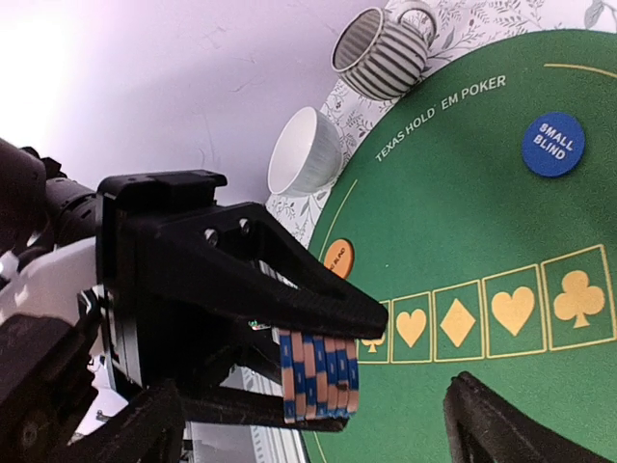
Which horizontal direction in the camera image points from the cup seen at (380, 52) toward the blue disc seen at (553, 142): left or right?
Right.

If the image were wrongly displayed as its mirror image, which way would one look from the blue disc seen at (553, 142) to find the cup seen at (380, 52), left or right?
Right.

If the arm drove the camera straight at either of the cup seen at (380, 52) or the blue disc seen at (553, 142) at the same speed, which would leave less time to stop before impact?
The blue disc.

